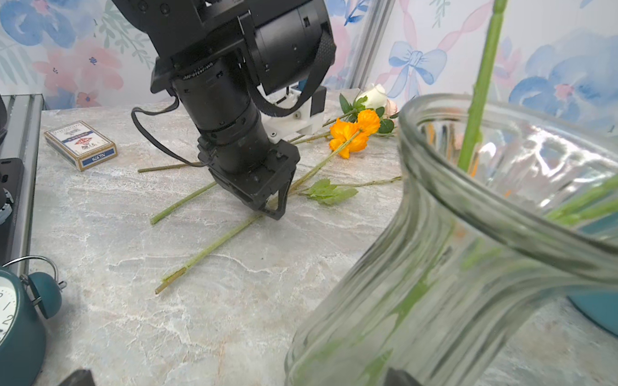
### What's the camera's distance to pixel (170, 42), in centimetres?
19.6 cm.

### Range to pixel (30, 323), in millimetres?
183 mm.

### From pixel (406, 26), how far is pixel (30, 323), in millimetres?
828 mm.

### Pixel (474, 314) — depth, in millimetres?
137 mm.

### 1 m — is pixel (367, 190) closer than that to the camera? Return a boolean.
True

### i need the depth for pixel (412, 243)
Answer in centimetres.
14.2 cm.

